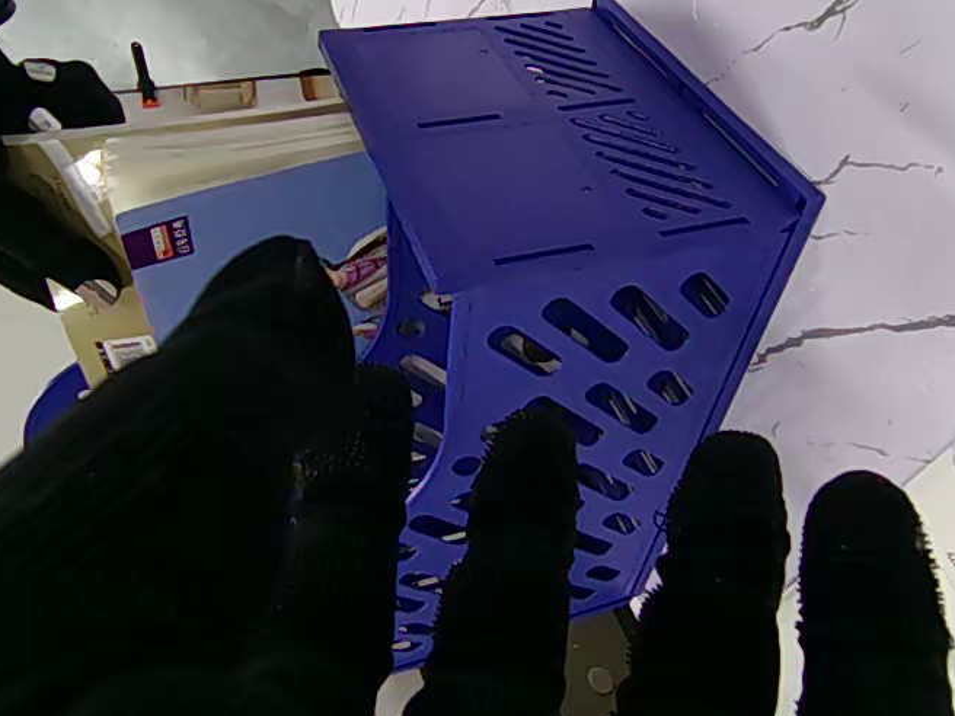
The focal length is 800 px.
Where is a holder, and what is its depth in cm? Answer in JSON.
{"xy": [577, 188], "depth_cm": 25.6}
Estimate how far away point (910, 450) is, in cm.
23.6
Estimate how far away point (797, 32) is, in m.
0.245
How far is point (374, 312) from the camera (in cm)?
34.8
